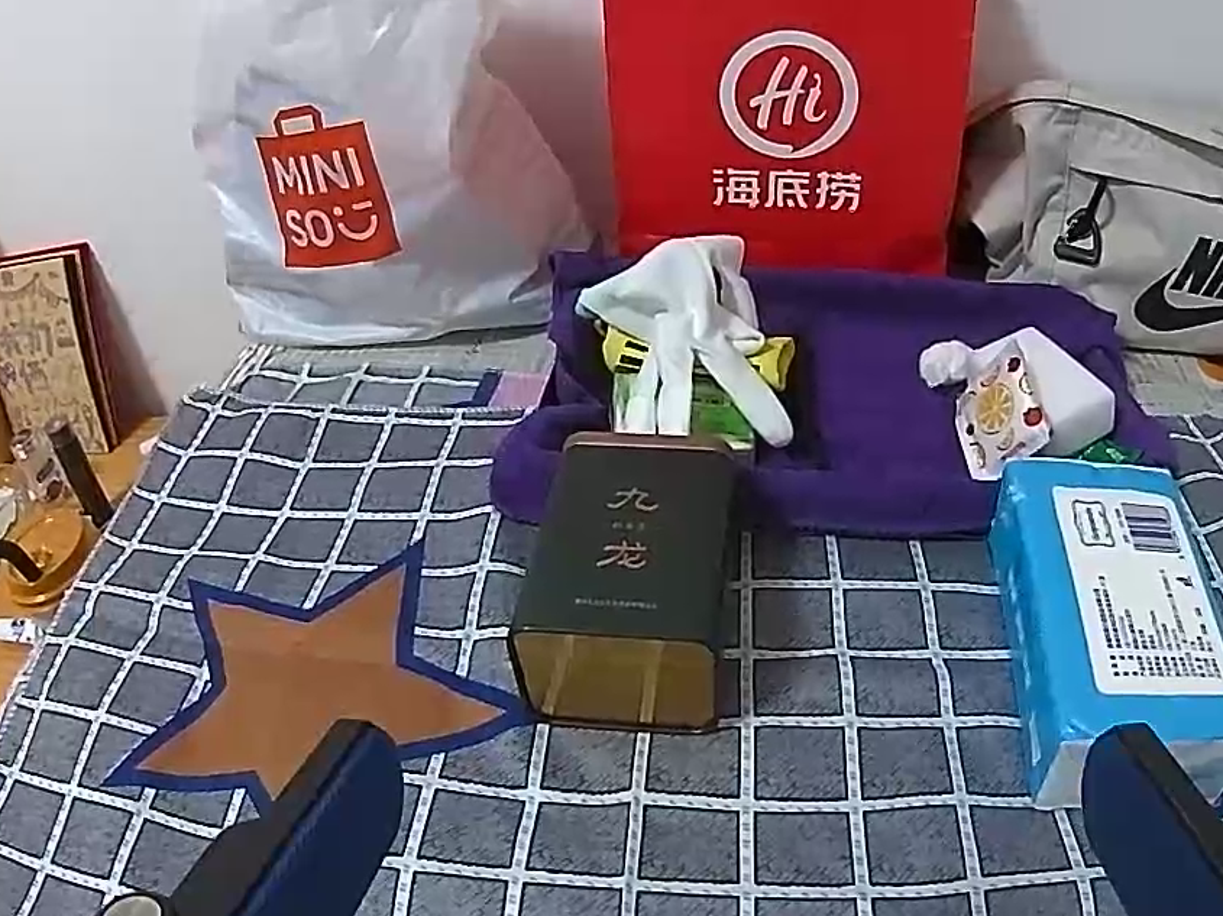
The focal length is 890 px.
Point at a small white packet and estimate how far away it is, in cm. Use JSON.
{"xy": [1026, 401], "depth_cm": 45.7}
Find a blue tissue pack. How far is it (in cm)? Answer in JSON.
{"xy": [1128, 625], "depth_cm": 33.2}
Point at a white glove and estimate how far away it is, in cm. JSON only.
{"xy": [693, 329], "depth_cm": 47.1}
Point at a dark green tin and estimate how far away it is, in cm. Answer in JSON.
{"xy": [628, 582], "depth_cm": 33.7}
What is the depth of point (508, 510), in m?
0.44
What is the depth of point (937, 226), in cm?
57.0
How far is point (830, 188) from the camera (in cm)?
55.3
